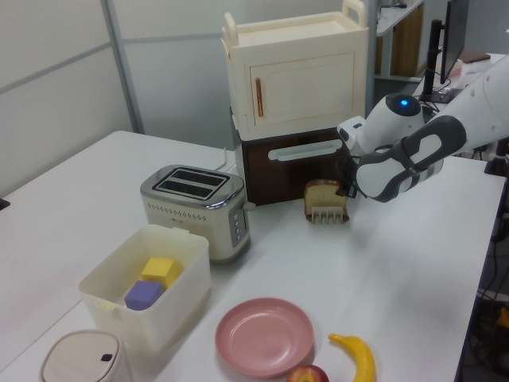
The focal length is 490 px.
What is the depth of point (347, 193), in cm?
113.3
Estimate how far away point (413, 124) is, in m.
0.923
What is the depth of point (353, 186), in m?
1.133
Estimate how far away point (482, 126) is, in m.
0.738
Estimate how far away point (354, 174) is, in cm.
110.6
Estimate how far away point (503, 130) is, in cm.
73.1
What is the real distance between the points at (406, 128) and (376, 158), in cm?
9.5
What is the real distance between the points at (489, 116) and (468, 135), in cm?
4.2
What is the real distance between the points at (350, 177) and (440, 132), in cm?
38.4
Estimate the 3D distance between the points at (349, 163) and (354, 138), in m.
0.070
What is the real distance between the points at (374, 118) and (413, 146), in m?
0.161
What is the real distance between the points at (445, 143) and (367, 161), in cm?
17.2
